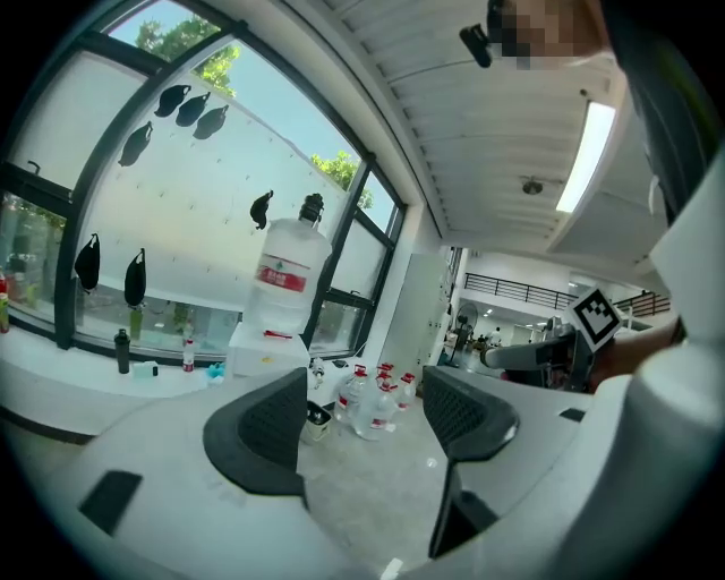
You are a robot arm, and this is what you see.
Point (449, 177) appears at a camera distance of six feet.
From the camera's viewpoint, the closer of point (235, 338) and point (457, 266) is point (235, 338).
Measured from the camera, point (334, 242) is five feet away.
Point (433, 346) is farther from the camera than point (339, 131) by three feet.
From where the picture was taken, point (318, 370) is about four feet away.
